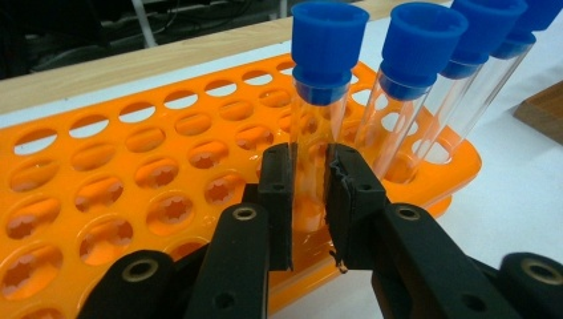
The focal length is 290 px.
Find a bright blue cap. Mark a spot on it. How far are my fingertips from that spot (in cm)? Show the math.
Where the fingertips would meet: pixel (306, 179), depth ≈ 11.4 cm
Bright blue cap: pixel (329, 23), depth ≈ 5.2 cm
Forward = object depth - fingertip depth = 5.2 - 11.4 = -6.2 cm
Right of the fingertips ≈ -0.1 cm
Down from the fingertips ≈ -3.2 cm
Distance = sqrt(forward^2 + right^2 + down^2) = sqrt((-6.2)^2 + (-0.1)^2 + (-3.2)^2) = 7.0 cm
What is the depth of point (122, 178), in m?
0.117
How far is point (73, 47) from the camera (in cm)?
151.5
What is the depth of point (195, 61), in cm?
30.9
